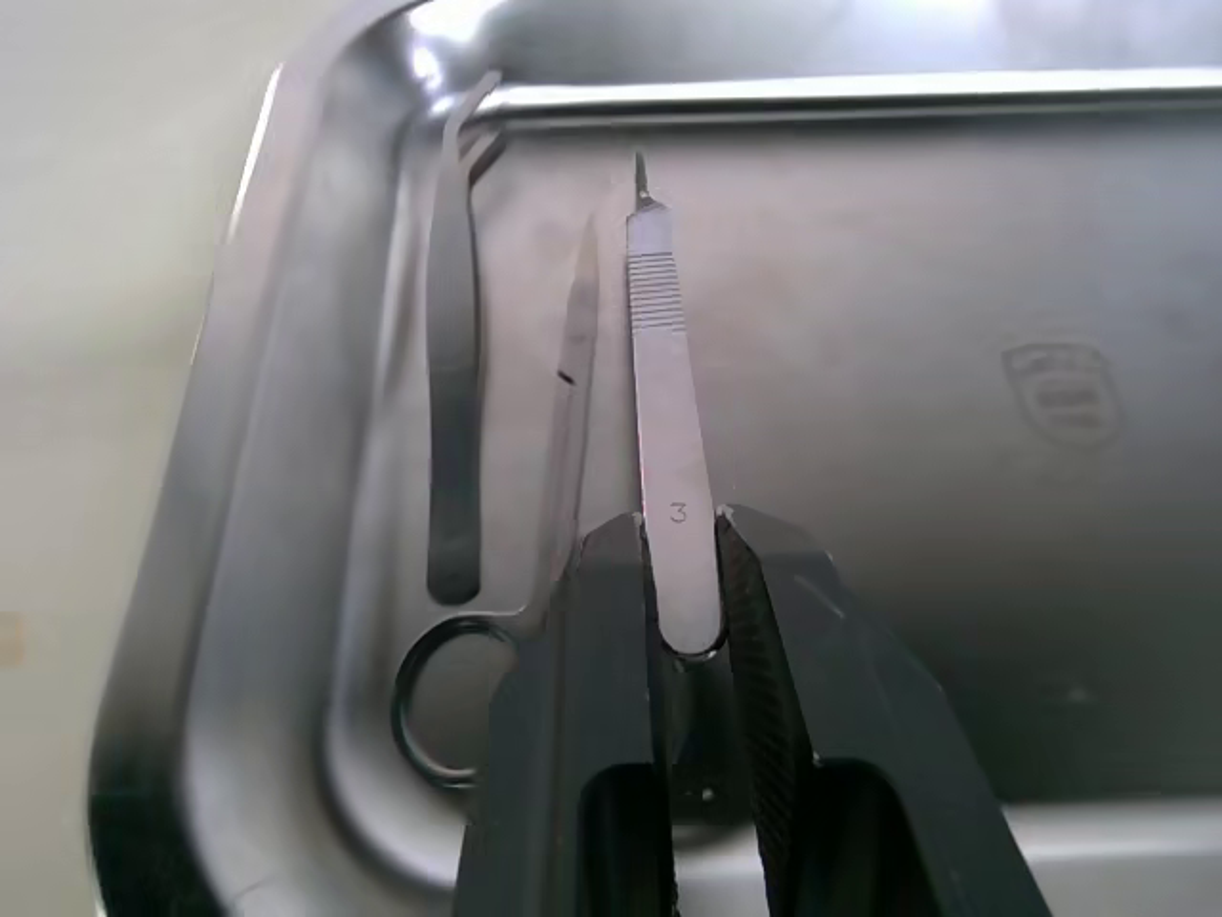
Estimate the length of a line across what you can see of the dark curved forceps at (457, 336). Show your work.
Actual size ~ 1.0 cm
Opposite edges: (426, 335), (481, 338)
Size in pixels = sqrt((481 - 426)**2 + (338 - 335)**2) = 55 px
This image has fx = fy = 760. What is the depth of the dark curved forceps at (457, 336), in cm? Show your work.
Distance from the camera = focal length * actual size / size in pixels = 760 * 1.0 / 55 = 13.8 cm
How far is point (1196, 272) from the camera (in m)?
0.148
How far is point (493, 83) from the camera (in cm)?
16.6
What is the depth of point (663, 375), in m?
0.111
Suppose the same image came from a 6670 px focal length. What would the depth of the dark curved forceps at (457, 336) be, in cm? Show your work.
Distance from the camera = focal length * actual size / size in pixels = 6670 * 1.0 / 55 = 121.3 cm
